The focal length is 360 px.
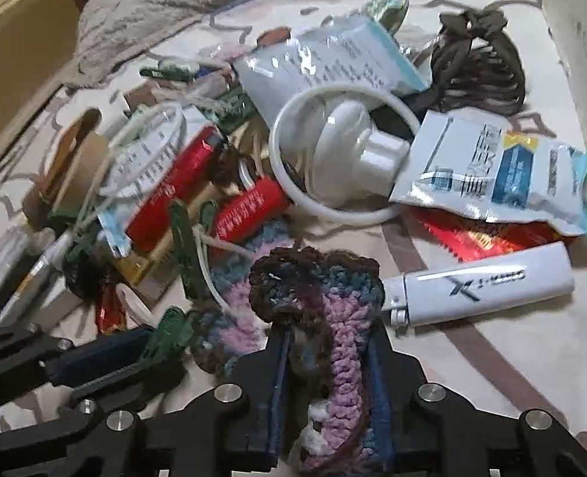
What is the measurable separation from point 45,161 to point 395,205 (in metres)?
0.443

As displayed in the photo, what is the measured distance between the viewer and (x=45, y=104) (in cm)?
65.1

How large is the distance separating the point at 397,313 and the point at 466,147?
8.4 cm

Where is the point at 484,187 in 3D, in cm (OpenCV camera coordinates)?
(7.8, -2.1, 13.1)

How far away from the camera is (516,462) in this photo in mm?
57

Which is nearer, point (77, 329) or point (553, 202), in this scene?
point (553, 202)

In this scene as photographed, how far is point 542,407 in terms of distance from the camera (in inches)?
3.51

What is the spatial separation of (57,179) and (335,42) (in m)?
0.236

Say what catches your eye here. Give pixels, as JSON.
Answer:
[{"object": "wooden shelf", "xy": [8, 45]}]

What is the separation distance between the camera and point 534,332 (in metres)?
0.105

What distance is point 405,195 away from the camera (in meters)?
0.147

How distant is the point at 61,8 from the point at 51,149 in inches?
33.81

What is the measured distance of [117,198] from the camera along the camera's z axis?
204 millimetres

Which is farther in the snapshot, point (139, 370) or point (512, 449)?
point (139, 370)

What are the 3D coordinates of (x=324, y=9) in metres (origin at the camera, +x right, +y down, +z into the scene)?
(0.030, -0.268, 0.355)

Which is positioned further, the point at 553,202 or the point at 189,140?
the point at 189,140

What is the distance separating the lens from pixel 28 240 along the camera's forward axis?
20.7 centimetres

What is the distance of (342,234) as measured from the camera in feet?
0.538
